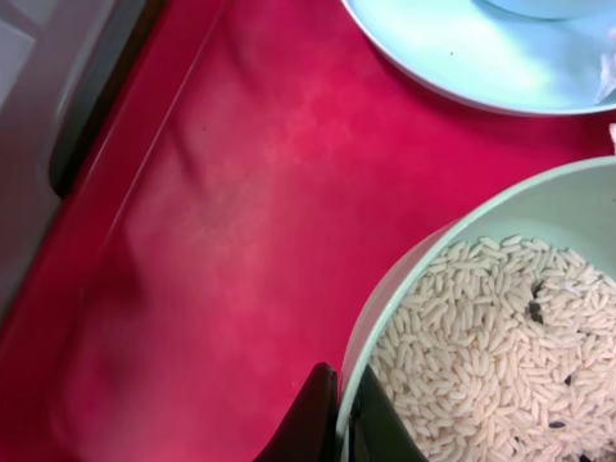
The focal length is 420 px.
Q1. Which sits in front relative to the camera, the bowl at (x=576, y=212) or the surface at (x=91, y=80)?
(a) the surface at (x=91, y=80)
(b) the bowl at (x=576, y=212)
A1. (b) the bowl at (x=576, y=212)

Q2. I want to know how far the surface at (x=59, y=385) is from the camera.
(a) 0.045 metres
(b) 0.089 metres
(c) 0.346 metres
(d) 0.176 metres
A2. (d) 0.176 metres

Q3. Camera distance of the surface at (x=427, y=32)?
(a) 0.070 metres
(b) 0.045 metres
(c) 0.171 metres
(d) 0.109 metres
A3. (c) 0.171 metres

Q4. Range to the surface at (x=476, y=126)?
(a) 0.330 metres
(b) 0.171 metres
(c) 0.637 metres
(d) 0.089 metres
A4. (b) 0.171 metres

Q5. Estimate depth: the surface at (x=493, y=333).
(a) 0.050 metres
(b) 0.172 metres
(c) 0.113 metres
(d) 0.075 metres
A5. (c) 0.113 metres

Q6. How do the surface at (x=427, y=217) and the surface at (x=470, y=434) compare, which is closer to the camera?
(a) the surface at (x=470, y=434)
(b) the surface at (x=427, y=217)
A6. (a) the surface at (x=470, y=434)

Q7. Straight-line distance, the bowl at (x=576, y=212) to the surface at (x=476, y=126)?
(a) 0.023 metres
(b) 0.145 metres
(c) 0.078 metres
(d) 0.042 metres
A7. (c) 0.078 metres

